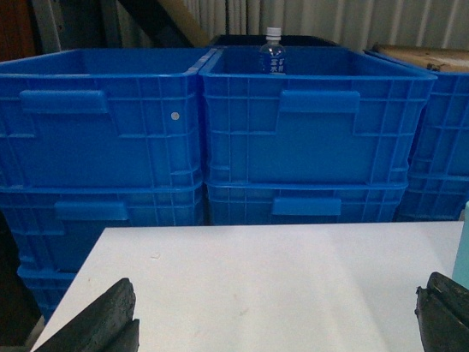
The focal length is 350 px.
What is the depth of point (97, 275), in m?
0.426
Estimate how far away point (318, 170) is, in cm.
51.7
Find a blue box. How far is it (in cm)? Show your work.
Pixel: (334, 122)
Edge pixels: (207, 115), (418, 115)
Size in pixels = 418 − 207 = 211 px
True size ≈ 29.5 cm
Depth = focal length × true size ÷ size in pixels = 350 × 29.5 ÷ 211 = 48.9 cm
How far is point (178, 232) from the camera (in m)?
0.508
